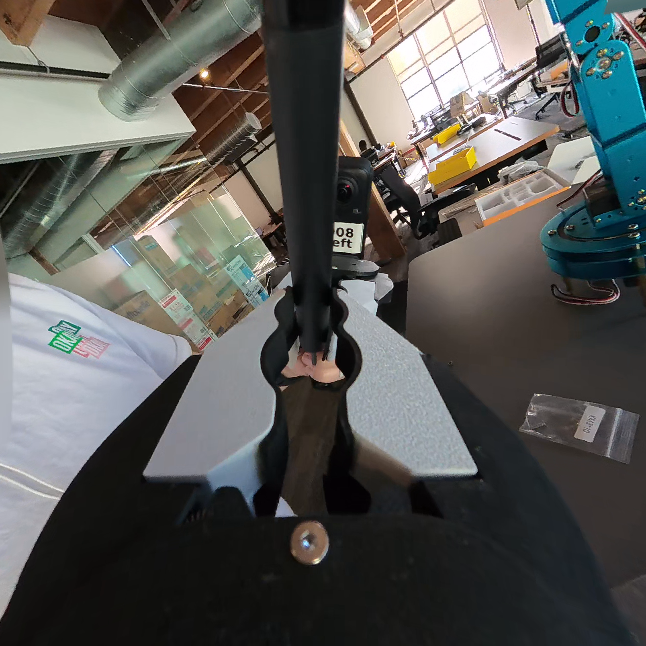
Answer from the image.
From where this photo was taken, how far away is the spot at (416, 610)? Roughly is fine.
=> 4 cm
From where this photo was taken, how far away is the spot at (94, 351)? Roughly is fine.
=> 30 cm
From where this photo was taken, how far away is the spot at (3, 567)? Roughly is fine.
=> 17 cm
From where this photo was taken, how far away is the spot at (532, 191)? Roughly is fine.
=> 133 cm
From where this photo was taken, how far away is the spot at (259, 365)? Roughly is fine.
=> 9 cm
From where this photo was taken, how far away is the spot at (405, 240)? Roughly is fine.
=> 414 cm
